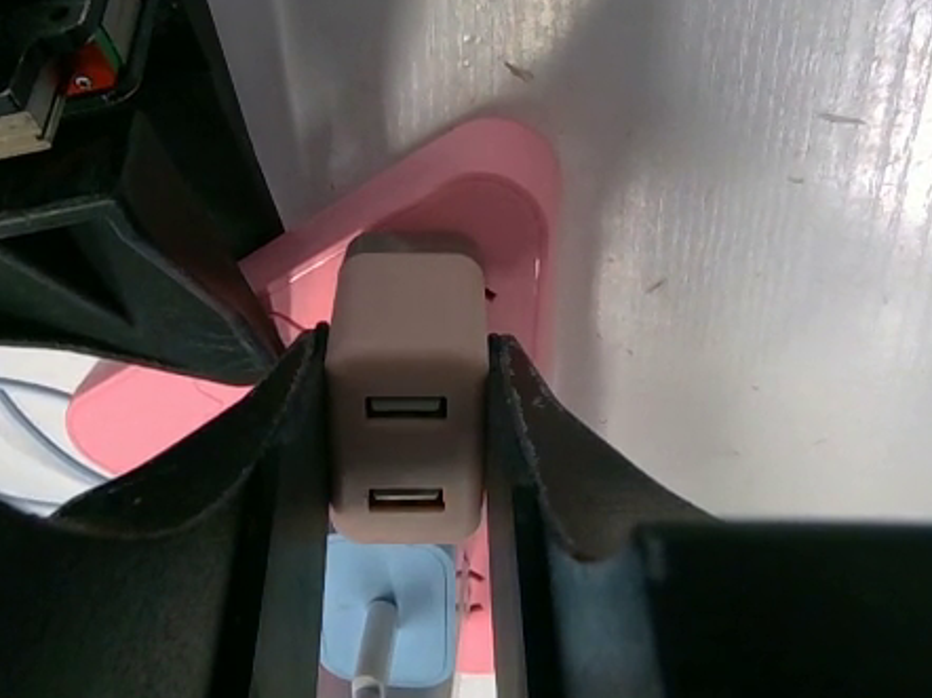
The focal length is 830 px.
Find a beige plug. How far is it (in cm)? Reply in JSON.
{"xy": [405, 361], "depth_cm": 12.8}
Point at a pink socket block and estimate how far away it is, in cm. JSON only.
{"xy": [481, 182], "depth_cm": 16.1}
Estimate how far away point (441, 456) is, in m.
0.133
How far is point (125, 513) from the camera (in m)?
0.069
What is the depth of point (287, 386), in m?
0.110
